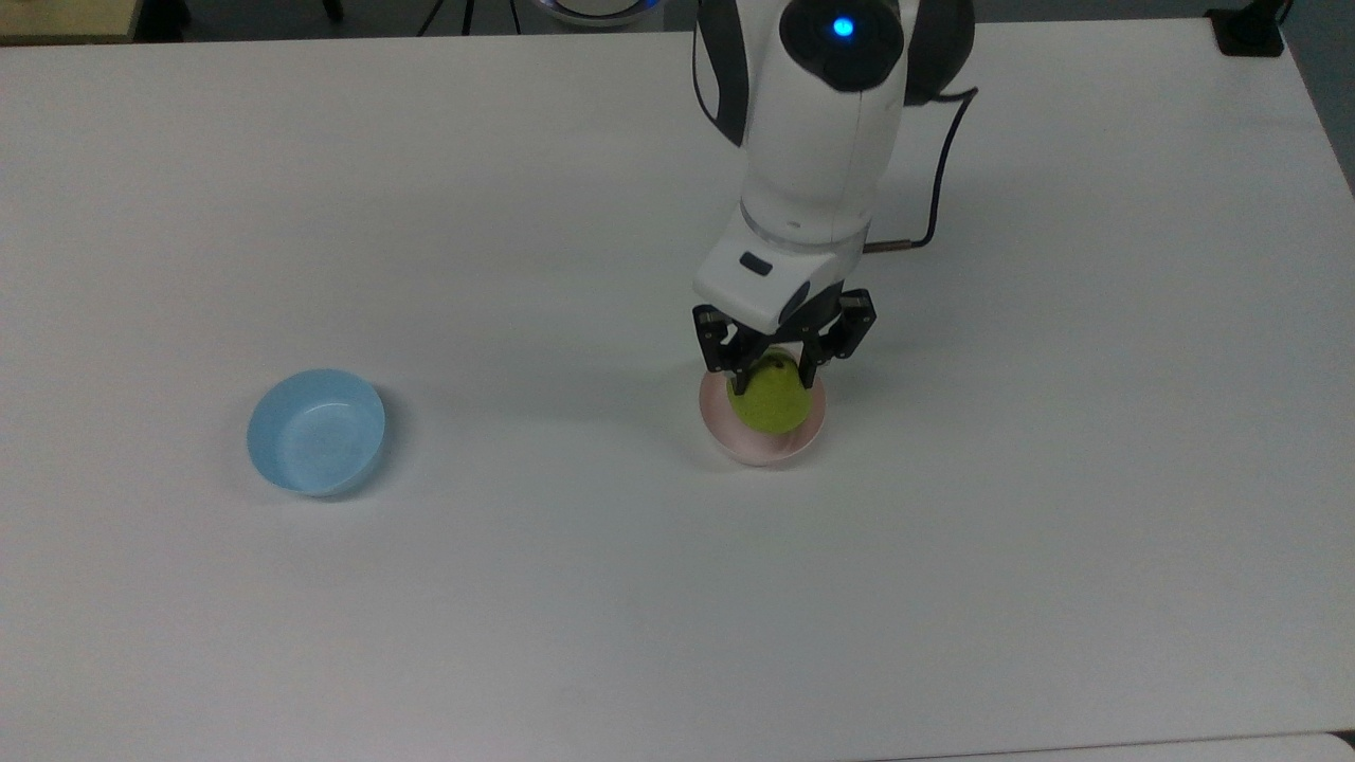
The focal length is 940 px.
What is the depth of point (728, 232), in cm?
61.6
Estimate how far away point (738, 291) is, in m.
0.601
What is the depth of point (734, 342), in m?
0.764
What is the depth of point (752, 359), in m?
0.744
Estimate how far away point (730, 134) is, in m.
0.598
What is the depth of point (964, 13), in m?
0.594
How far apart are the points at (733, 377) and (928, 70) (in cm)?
28.9
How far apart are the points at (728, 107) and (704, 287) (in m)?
0.112
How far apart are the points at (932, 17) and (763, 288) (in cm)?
19.6
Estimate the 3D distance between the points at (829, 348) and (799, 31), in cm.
31.2
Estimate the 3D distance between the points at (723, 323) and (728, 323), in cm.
0.4
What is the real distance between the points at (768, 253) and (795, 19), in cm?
14.9
